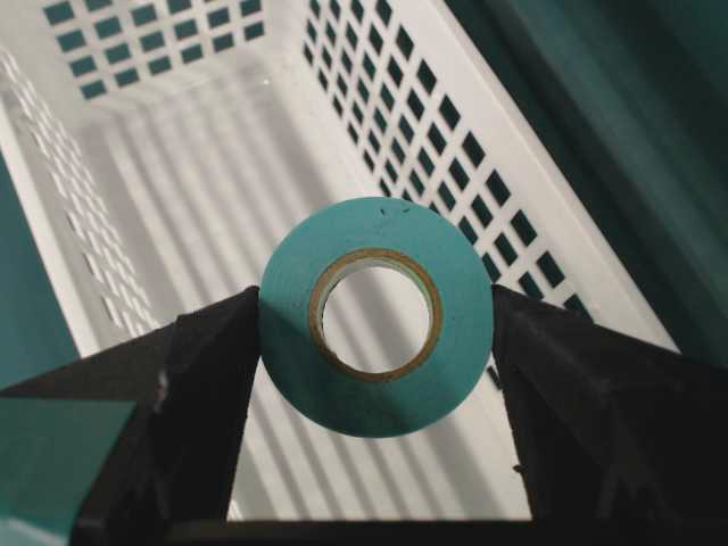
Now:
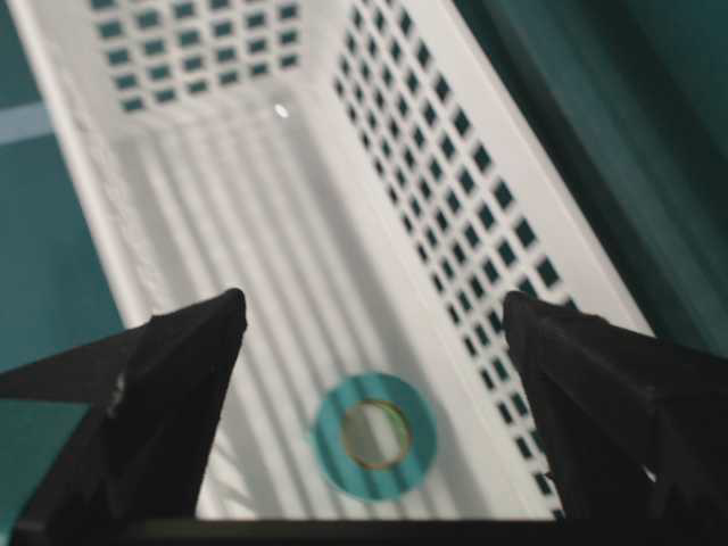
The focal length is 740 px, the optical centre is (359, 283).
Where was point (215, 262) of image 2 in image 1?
[190, 245]
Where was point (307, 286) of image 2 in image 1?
hidden
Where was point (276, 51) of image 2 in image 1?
[240, 21]
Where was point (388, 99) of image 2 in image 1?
[353, 65]
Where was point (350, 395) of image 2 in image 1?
hidden
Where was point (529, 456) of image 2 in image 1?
hidden
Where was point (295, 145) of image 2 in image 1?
[265, 117]
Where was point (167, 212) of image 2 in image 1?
[138, 197]
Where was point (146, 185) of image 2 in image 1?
[114, 171]
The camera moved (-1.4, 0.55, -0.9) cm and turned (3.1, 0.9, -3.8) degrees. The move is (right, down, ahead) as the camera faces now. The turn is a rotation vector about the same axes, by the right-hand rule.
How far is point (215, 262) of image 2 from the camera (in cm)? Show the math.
In image 1: (190, 245)
Lens distortion: small
Without the rotation = (190, 245) rotated by (-3.1, -0.9, 3.8) degrees = (180, 273)
Disparity in x = 180 - 215 = -35 px
Pixels from centre = 180 - 359 = -179 px
Depth = (focal length · move right - pixels from centre · move ahead) / disparity = (740 · (-1.4) - (-179) · (-0.9)) / (-35) = (-1036 - 161.1) / (-35) = -1197.1 / (-35) = 34.2 cm
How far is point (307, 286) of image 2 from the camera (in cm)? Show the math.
In image 1: hidden, so can't triangulate
Depth by eye ≈ 34.4 cm
